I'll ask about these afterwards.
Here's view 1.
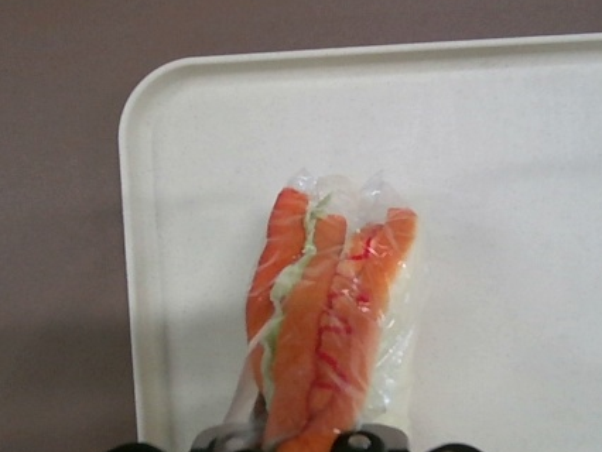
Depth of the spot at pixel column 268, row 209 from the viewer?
Around 24.7 cm.

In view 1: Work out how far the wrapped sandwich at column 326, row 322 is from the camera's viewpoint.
Around 13.4 cm.

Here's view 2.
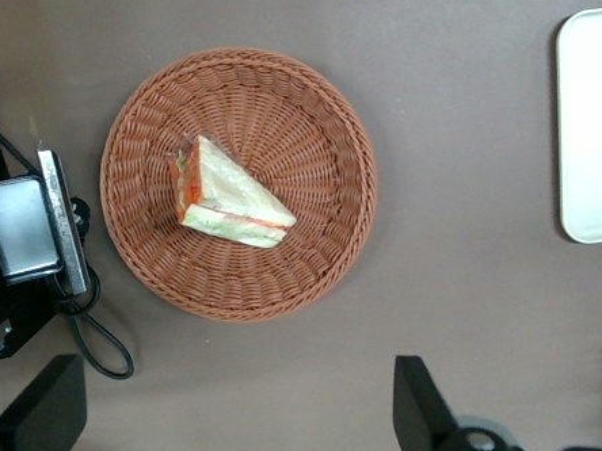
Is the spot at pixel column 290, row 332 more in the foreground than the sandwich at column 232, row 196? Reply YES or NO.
NO.

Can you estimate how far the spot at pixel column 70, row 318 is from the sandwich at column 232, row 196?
Around 28.5 cm.

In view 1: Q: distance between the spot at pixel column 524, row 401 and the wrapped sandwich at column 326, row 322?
Around 14.9 cm.

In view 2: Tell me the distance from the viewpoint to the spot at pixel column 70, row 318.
Around 63.2 cm.

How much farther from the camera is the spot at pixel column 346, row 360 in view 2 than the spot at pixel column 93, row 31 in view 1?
40.3 cm.

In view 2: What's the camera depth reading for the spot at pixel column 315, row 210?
Around 60.3 cm.

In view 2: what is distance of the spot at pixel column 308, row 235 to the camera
Around 61.0 cm.

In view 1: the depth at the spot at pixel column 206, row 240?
Around 24.9 cm.

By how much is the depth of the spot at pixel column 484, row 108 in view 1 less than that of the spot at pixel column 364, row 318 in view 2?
40.9 cm.

